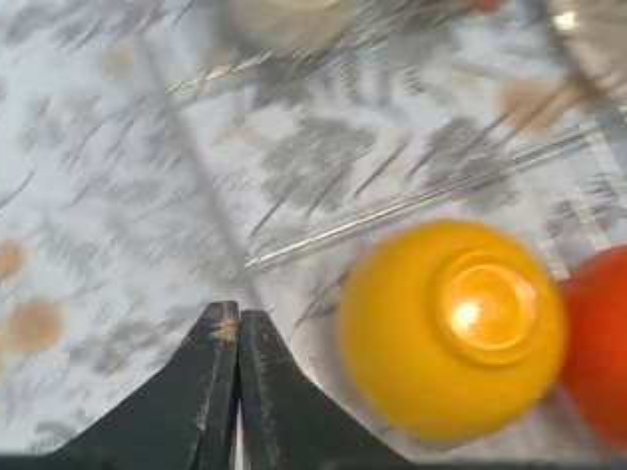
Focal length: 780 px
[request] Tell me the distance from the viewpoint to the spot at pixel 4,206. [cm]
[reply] about 41.2 cm
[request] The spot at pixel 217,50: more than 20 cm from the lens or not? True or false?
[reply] true
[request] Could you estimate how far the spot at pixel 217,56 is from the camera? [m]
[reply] about 0.464 m
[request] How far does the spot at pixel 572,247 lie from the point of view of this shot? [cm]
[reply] about 46.6 cm
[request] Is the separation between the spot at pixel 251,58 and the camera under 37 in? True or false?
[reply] true
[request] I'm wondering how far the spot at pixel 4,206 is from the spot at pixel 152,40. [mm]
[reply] about 132 mm
